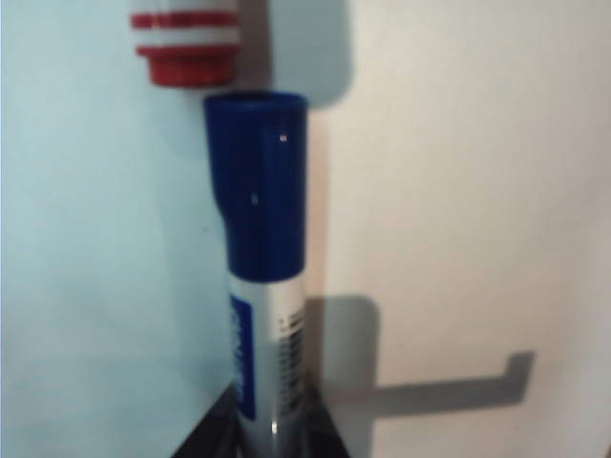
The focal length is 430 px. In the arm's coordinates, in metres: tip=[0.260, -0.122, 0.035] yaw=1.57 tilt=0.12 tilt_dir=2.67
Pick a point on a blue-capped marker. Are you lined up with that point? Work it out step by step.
Blue-capped marker: at (258, 201)
Going straight down, the gripper lands at: (271, 403)
Offset right in the image ~ -0.001 m
Offset up in the image ~ 0.049 m
Image right, in the arm's axes = (cos(yaw), sin(yaw)) = (cos(1.57), sin(1.57)) = (0.001, 1.000)
Image up, in the arm's axes = (-sin(yaw), cos(yaw)) = (-1.000, 0.001)
Move = offset right * image right + offset up * image up = -0.001 * (0.001, 1.000) + 0.049 * (-1.000, 0.001) = (-0.049, -0.001) m
Goal = tip + move = (0.260, -0.122) + (-0.049, -0.001) = (0.211, -0.123) m
Distance to move = sqrt((-0.049)**2 + (-0.001)**2) = 0.049 m
Lined up (within 0.02 m)? 0.049 >= 0.02, so no
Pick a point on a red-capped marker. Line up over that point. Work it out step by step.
Red-capped marker: at (186, 48)
Going straight down, the gripper lands at: (271, 403)
Offset right in the image ~ -0.010 m
Offset up in the image ~ 0.071 m
Image right, in the arm's axes = (cos(yaw), sin(yaw)) = (cos(1.57), sin(1.57)) = (0.001, 1.000)
Image up, in the arm's axes = (-sin(yaw), cos(yaw)) = (-1.000, 0.001)
Move = offset right * image right + offset up * image up = -0.010 * (0.001, 1.000) + 0.071 * (-1.000, 0.001) = (-0.071, -0.010) m
Goal = tip + move = (0.260, -0.122) + (-0.071, -0.010) = (0.189, -0.132) m
Distance to move = sqrt((-0.071)**2 + (-0.010)**2) = 0.072 m
Lined up before moving (within 0.02 m)? 0.072 >= 0.02, so no
